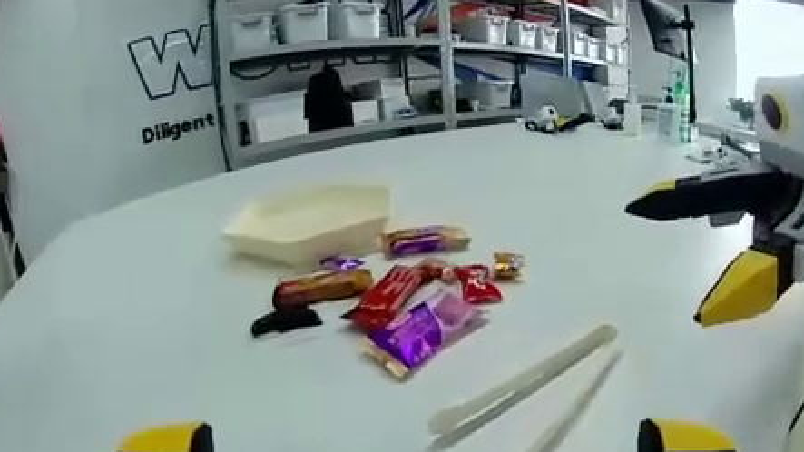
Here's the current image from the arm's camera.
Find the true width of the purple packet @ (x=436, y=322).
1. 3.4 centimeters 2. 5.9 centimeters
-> 1
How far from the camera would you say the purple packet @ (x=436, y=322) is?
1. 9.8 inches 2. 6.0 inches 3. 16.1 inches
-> 1
